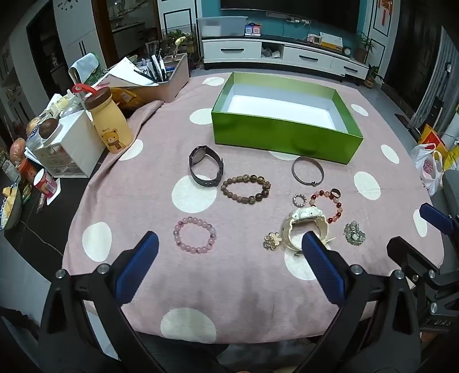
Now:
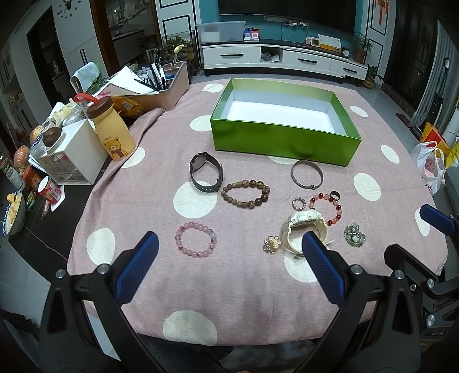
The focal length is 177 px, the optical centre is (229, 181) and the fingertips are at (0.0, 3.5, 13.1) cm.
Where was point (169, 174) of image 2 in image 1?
[168, 167]
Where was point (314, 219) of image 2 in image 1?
[315, 217]
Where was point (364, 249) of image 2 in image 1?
[364, 248]
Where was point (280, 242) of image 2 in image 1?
[281, 239]
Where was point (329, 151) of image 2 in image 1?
[331, 148]
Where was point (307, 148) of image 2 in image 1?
[309, 144]
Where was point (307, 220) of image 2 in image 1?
[309, 217]
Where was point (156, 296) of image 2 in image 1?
[155, 293]
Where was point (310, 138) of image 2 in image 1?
[313, 135]
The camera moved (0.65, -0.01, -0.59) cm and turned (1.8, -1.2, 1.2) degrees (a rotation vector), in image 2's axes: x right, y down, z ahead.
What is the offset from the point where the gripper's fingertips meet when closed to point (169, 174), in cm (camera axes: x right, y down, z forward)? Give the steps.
Same point in image 1: (168, 167)
Lens distortion: small
With the camera's turn undone = (168, 167) rotated by (-1.8, 1.2, -1.2) degrees = (172, 174)
Disparity in x = 172 - 169 = 3 px, too small to triangulate
Depth by eye: about 31.3 cm
Right of the camera: about -11.1 cm
Down from the camera: about -1.3 cm
Offset = (right, down, depth) - fingertips = (-11.1, -1.3, 31.3) - (0.0, 3.5, 13.1) = (-11.1, -4.8, 18.2) cm
Is that point where the fingertips would close? no
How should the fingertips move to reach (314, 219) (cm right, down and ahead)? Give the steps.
Same point in image 1: (315, 217)
Lens distortion: too large to triangulate
Depth by eye: about 21.3 cm
Right of the camera: about 11.4 cm
Down from the camera: about 5.1 cm
Offset = (right, down, depth) - fingertips = (11.4, 5.1, 21.3) - (0.0, 3.5, 13.1) = (11.4, 1.6, 8.2) cm
Is that point where the fingertips would close? no
